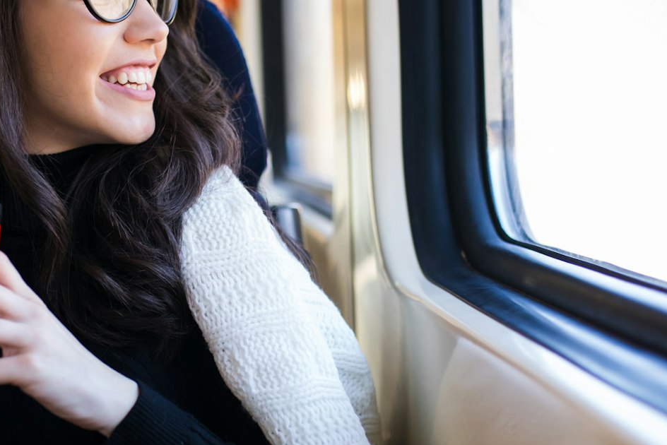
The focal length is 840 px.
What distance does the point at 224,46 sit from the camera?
121cm

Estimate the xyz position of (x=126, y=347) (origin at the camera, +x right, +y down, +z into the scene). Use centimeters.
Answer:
(-23, 14, 91)

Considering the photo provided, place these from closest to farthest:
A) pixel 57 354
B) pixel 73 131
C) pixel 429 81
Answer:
pixel 57 354 < pixel 73 131 < pixel 429 81

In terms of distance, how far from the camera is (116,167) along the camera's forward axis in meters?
0.99

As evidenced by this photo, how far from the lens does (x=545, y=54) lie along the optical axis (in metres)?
1.05

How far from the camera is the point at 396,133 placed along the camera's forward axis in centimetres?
118

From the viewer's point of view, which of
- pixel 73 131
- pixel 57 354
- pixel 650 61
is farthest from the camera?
pixel 73 131

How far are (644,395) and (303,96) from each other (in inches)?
99.4

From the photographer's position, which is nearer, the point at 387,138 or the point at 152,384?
the point at 152,384

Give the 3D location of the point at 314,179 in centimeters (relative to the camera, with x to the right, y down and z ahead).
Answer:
(-6, -13, 256)

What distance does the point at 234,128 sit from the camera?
116cm

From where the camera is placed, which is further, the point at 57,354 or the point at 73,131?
the point at 73,131

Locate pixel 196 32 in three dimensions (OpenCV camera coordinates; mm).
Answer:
(-199, -275, 1202)

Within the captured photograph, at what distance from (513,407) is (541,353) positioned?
0.17 feet

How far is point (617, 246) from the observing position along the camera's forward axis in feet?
2.82

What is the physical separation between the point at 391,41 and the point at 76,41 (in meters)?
0.45

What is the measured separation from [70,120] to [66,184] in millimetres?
85

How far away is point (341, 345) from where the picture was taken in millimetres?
965

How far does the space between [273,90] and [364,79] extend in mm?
1864

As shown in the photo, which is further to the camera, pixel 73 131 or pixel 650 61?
pixel 73 131

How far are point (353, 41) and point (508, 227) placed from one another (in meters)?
0.34

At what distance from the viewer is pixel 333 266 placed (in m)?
1.43

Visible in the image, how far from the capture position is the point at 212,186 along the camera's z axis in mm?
1018
